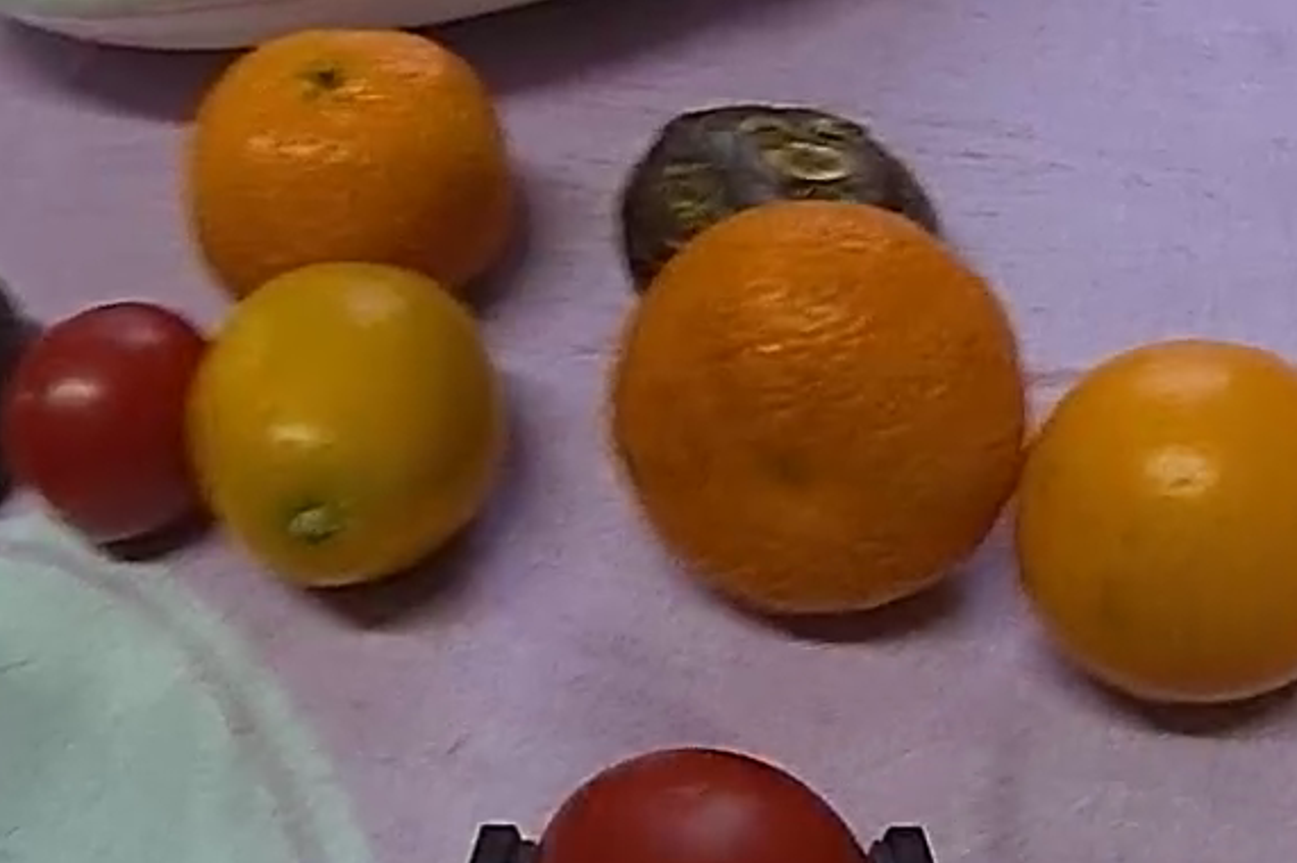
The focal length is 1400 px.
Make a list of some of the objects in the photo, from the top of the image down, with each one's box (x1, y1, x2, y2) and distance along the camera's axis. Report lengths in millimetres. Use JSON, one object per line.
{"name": "yellow-orange round fruit", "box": [184, 30, 516, 293], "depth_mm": 169}
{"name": "dark brown wrinkled fruit", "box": [620, 104, 938, 286], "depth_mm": 176}
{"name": "yellow-orange round fruit", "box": [611, 204, 1024, 615], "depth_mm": 133}
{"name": "yellow-orange round fruit", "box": [186, 263, 504, 588], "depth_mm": 145}

